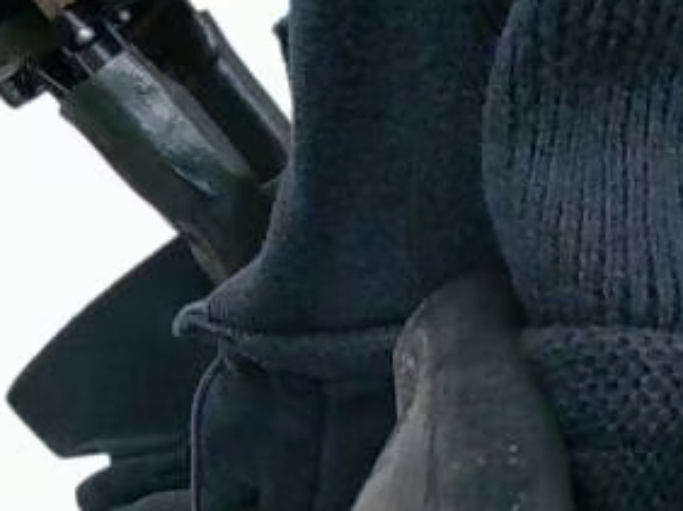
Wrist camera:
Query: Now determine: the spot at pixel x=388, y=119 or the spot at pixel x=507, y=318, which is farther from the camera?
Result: The spot at pixel x=388, y=119.
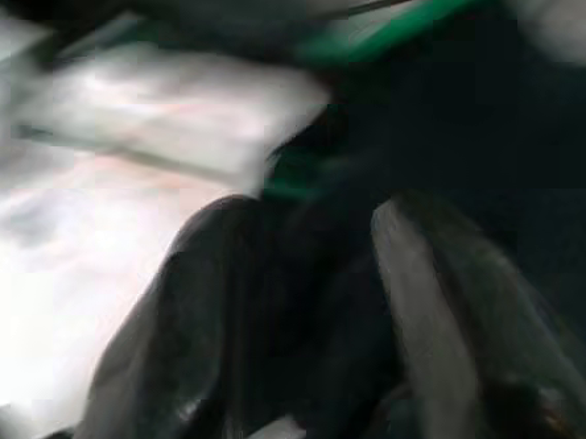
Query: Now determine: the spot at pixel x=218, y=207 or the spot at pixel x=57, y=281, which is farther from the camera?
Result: The spot at pixel x=57, y=281.
